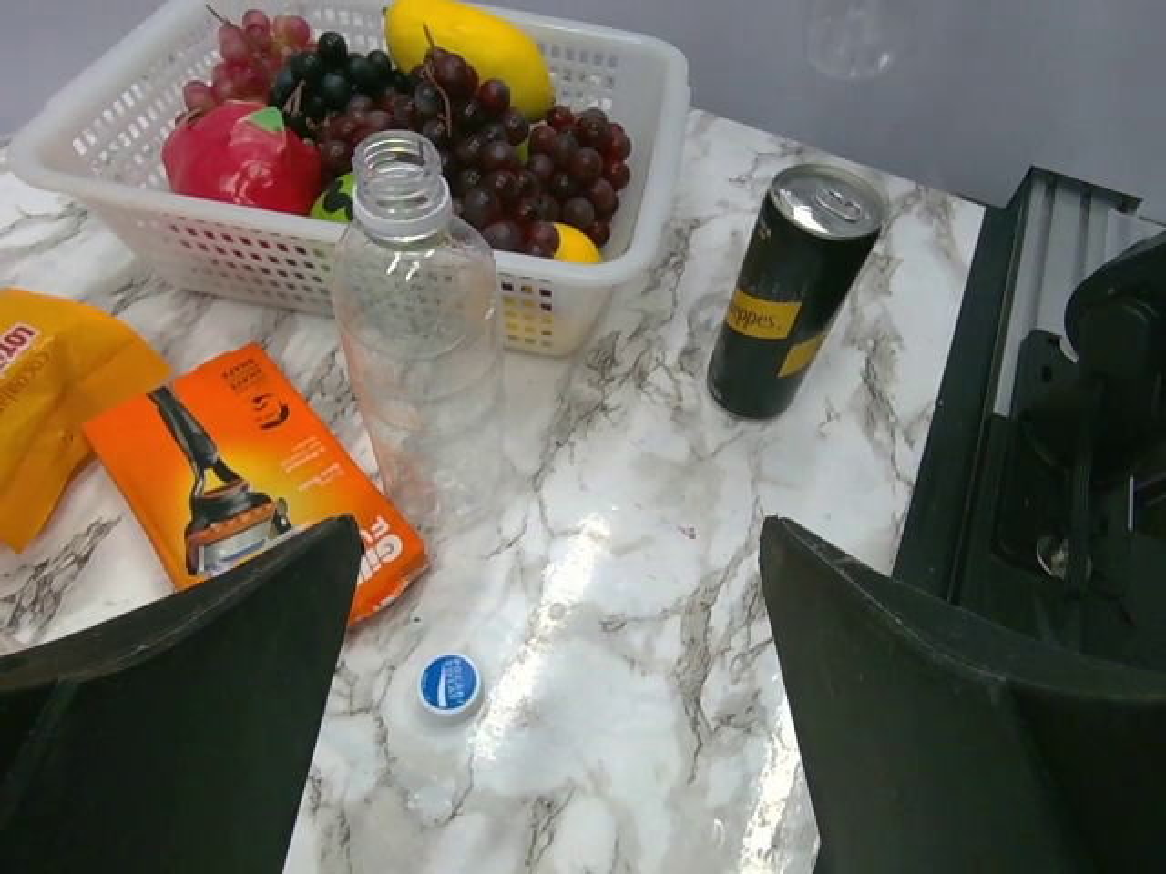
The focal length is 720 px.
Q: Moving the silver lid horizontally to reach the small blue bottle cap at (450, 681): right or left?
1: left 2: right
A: 1
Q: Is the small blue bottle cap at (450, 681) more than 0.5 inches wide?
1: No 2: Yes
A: 2
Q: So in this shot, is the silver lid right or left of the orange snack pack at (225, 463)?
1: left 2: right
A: 2
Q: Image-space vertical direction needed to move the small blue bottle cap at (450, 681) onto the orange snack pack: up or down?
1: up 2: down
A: 1
